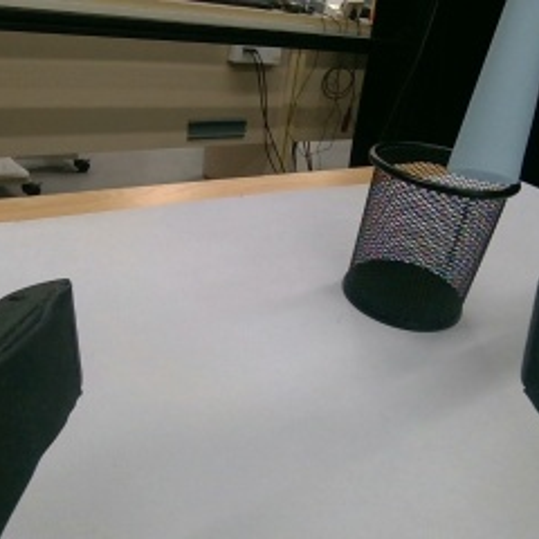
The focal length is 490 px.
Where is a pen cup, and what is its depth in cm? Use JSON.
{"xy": [434, 207], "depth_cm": 27.0}
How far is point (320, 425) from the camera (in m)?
0.233
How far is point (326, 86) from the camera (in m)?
1.680
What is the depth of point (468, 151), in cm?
22.0
